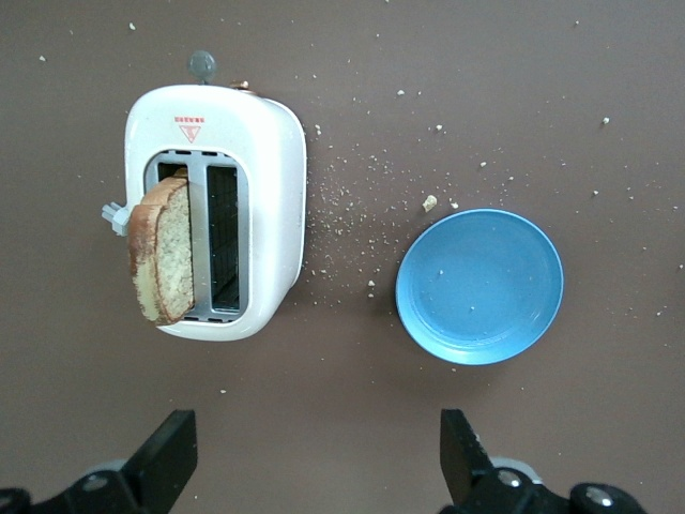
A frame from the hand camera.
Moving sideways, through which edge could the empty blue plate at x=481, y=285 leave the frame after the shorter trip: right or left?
right

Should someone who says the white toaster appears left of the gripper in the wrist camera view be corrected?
no

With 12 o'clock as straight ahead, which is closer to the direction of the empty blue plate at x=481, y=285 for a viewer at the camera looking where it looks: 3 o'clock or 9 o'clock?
3 o'clock

